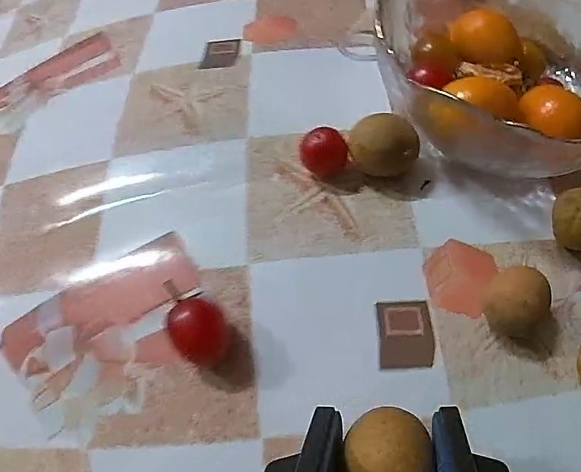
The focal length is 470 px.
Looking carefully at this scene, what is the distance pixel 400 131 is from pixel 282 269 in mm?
69

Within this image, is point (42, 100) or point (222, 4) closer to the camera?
point (42, 100)

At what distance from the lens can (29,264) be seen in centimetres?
18.8

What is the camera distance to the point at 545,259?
0.17 m

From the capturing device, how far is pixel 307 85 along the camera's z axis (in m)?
0.22

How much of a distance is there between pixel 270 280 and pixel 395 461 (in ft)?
0.30

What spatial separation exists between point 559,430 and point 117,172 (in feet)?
0.70

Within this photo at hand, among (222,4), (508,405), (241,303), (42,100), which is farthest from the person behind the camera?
(222,4)

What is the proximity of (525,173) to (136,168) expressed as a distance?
0.17m

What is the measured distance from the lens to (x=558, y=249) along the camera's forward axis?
6.67 inches

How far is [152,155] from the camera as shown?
20.9 centimetres

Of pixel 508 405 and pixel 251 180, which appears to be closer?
pixel 508 405

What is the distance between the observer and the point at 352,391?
0.15 metres

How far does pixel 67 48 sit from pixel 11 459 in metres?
0.24

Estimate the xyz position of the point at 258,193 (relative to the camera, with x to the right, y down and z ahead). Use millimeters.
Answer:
(-13, -17, 193)

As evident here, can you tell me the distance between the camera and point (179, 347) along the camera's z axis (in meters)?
0.15

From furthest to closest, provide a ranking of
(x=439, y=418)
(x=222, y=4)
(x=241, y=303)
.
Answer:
1. (x=222, y=4)
2. (x=241, y=303)
3. (x=439, y=418)

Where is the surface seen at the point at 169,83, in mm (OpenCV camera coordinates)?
(-66, -80, 233)

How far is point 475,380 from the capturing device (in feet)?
0.48

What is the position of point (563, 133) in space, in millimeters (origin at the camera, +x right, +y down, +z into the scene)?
(106, -45, 162)

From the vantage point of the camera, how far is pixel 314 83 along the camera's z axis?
22.4 centimetres

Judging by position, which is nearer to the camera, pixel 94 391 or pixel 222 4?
pixel 94 391

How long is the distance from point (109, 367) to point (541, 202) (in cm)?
18.8
